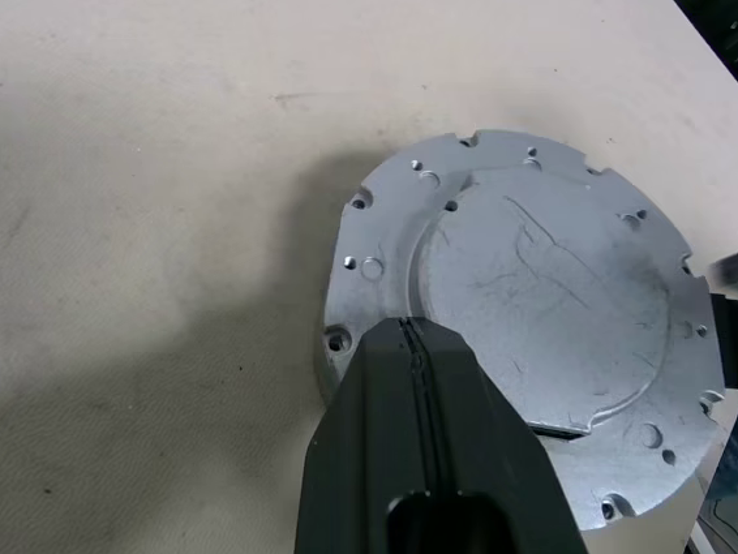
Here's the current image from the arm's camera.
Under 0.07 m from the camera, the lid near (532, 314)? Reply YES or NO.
NO

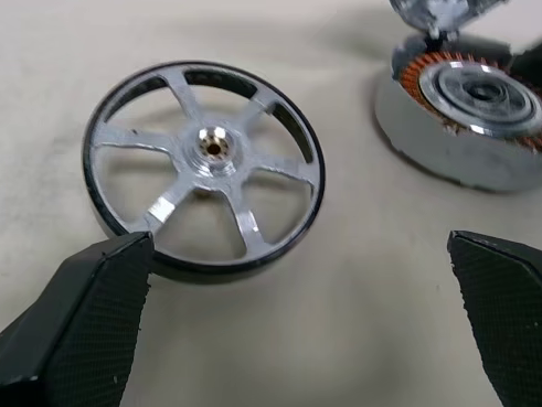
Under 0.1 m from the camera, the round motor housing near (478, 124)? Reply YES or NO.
NO

